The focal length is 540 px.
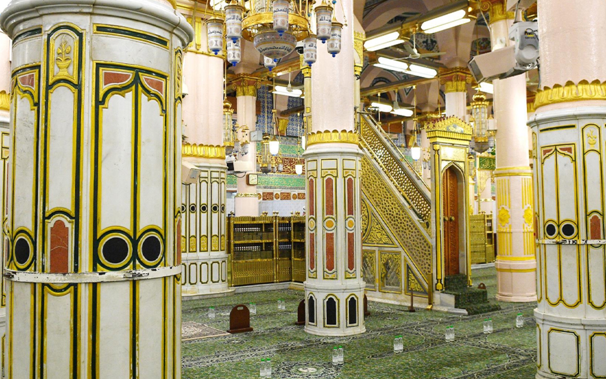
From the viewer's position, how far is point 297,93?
12.9 metres

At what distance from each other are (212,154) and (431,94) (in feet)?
37.4

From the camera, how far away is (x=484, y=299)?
25.1 ft

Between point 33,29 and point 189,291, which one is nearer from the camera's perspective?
point 33,29

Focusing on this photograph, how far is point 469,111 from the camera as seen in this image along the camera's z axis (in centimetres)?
1188

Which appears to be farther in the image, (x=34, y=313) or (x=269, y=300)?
(x=269, y=300)

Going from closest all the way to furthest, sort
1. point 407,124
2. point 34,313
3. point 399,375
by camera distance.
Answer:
point 34,313 → point 399,375 → point 407,124

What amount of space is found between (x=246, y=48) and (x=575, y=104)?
37.1 ft

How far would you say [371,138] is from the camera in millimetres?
8717

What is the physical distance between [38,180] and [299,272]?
8559mm

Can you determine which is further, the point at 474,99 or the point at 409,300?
the point at 474,99

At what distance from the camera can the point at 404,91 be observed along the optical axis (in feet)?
64.8

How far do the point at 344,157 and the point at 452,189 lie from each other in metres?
2.52

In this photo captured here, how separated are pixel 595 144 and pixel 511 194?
15.0ft

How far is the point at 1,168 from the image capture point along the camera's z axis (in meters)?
3.99

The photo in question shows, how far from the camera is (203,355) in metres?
5.09

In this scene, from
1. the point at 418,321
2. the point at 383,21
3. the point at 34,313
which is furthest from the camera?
the point at 383,21

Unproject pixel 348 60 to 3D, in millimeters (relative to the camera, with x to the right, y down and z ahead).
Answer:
(525, -1479, 6262)

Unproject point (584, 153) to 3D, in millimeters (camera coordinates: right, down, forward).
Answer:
(2050, -261, 4030)

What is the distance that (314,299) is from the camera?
19.9 feet

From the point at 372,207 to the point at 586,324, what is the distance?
15.0 ft

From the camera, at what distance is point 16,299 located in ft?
5.41

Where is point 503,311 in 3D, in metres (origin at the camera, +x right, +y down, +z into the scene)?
(2.71, 1.64, 7.45)
